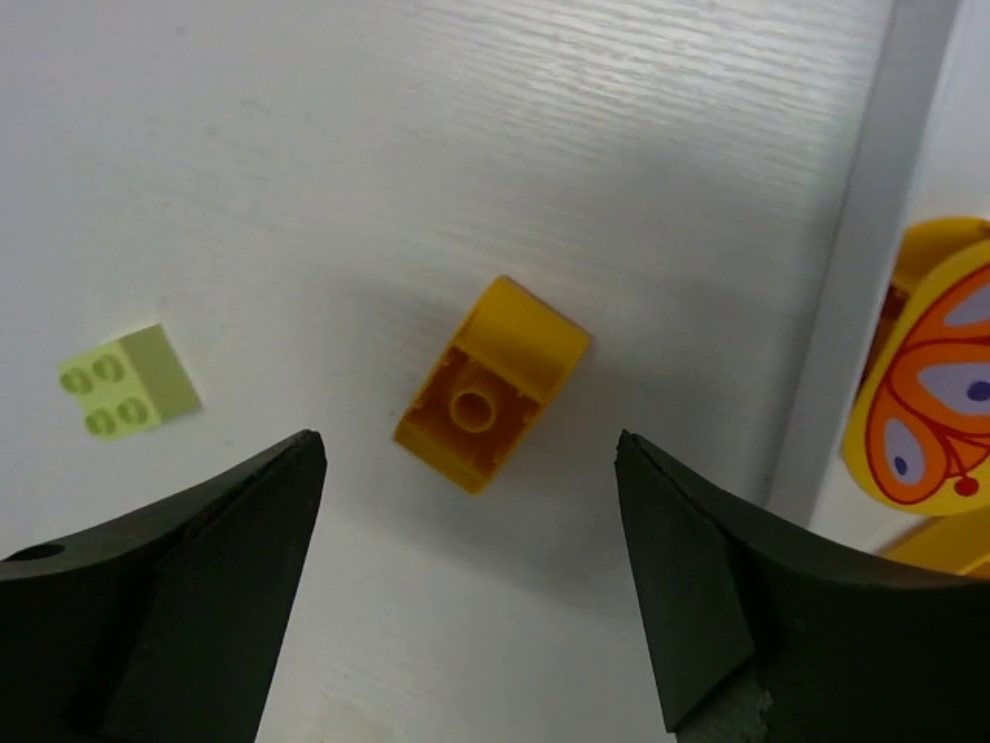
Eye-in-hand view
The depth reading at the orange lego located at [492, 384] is 16.7 centimeters.
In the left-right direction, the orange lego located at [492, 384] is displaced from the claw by 0.5 centimeters to the right.
